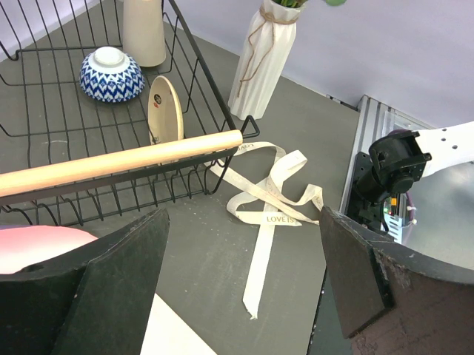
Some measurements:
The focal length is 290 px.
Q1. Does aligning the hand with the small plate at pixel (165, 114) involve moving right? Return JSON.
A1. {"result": false}

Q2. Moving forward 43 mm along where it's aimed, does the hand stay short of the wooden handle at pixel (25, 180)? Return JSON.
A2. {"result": true}

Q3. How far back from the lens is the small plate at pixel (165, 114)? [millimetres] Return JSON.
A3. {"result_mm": 483}

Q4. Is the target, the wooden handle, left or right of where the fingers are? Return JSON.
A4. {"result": "left"}

